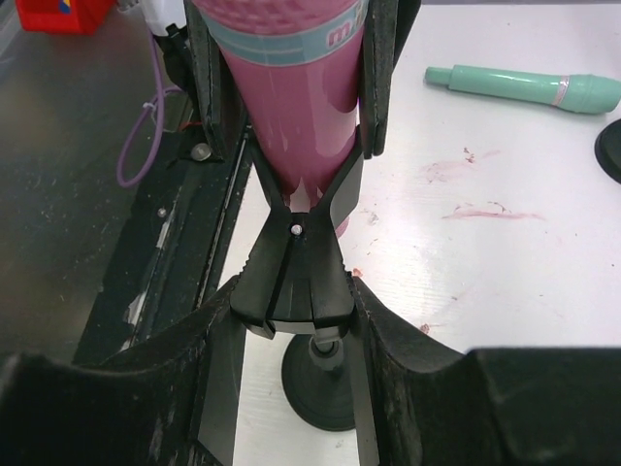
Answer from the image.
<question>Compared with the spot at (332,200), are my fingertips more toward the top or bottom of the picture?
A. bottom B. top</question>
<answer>A.</answer>
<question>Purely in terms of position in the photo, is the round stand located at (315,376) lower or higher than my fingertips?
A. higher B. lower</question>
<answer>B.</answer>
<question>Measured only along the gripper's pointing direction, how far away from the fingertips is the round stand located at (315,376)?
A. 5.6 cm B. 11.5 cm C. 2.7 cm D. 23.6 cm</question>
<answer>A.</answer>
